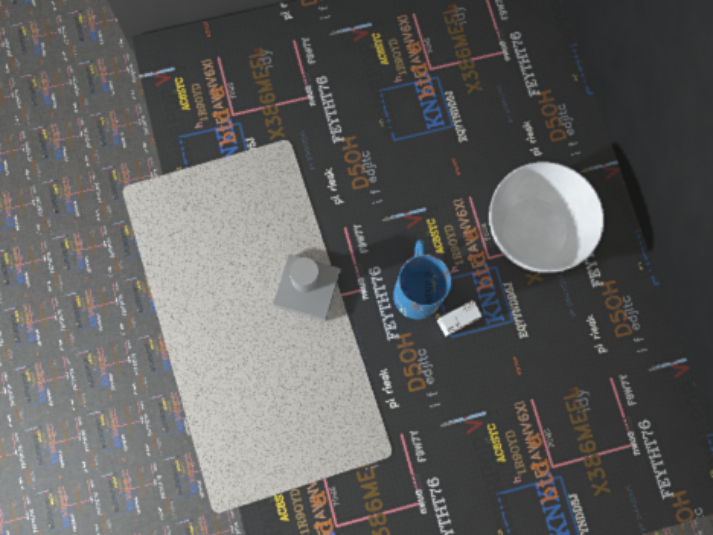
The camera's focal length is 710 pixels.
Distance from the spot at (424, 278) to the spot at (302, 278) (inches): 8
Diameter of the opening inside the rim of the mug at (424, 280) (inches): 3
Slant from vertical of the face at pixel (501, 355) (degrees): 90
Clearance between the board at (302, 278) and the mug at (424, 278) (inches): 4
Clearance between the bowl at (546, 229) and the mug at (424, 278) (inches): 4
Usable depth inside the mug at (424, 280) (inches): 4
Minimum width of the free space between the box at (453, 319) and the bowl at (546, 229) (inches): 3
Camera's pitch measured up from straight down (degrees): 16
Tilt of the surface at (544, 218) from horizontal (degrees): 0
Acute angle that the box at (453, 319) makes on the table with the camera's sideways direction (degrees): 28
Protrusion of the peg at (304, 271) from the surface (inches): 2
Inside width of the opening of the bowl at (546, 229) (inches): 7
